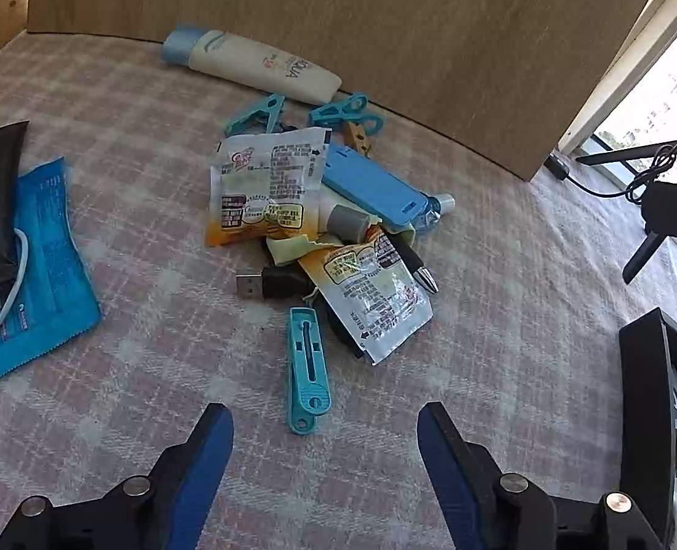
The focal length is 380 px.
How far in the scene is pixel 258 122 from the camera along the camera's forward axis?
9.23 inches

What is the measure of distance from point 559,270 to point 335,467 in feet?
0.73

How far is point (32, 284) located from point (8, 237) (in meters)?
0.03

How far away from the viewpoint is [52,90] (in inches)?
8.13

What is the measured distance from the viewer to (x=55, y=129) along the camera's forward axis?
18.9cm

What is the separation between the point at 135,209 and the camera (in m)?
0.18

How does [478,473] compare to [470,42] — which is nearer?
[478,473]

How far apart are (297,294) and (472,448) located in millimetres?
107

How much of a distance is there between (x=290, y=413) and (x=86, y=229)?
139mm

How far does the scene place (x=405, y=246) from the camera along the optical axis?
20.4 centimetres

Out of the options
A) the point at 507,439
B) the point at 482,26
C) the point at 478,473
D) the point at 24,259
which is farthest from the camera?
the point at 482,26

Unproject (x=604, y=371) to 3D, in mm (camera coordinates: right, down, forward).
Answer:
(199, 66, 224)

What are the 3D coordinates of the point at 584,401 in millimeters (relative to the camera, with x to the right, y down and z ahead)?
(167, 80, 204)

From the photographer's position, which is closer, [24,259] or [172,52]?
[24,259]

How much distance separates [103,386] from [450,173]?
258 mm

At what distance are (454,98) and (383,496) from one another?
0.28 meters

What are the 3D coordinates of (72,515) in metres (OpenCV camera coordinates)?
(-0.060, 0.053, 0.056)

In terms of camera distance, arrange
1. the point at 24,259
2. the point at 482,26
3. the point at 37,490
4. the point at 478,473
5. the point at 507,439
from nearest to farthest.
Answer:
the point at 478,473 → the point at 37,490 → the point at 24,259 → the point at 507,439 → the point at 482,26

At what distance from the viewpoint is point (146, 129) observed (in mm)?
208

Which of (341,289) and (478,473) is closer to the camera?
(478,473)

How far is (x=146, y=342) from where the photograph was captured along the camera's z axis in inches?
5.83

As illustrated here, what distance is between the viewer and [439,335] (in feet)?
0.64

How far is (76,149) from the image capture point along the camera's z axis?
186 mm
